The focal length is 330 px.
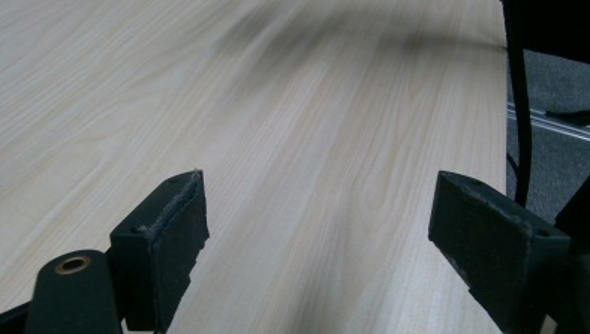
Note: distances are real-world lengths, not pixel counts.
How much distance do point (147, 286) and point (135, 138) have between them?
159 mm

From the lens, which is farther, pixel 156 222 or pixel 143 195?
pixel 143 195

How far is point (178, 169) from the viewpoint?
0.191 m

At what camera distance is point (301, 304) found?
0.149 m

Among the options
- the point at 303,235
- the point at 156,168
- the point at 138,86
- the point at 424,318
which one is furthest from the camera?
the point at 138,86

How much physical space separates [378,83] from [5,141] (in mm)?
252

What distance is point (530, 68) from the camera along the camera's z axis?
4.632 feet

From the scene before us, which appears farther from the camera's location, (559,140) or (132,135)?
(559,140)

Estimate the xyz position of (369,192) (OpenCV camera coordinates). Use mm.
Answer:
(43, 15, 188)

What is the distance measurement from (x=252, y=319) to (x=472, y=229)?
10.3 cm

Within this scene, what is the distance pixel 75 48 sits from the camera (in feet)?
0.845

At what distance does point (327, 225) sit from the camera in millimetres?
174

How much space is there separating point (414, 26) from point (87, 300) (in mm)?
323

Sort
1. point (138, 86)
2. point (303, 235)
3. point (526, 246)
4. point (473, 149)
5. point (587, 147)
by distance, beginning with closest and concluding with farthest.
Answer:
point (526, 246)
point (303, 235)
point (473, 149)
point (138, 86)
point (587, 147)

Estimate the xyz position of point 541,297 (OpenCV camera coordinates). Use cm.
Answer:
(5.1, 2.7, 6.8)

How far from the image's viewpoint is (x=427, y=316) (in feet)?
0.486

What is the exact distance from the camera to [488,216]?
0.075 metres

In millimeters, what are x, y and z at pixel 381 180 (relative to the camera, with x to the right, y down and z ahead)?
(51, 8, 193)

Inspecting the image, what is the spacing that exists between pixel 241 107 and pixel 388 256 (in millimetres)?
136

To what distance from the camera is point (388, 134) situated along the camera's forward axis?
0.710 feet

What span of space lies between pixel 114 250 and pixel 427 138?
198 mm

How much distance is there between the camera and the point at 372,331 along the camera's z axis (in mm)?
143

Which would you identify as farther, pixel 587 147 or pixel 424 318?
pixel 587 147
